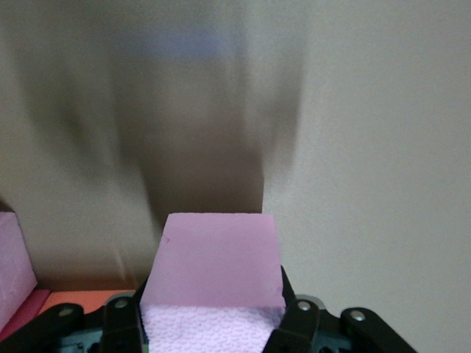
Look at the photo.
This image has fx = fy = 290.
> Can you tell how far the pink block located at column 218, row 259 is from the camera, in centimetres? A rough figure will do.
13 cm.
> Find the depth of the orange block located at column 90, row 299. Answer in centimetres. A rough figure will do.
21 cm.
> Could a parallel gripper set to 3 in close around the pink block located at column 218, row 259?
Yep.
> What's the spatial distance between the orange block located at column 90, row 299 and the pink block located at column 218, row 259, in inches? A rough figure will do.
5 in.
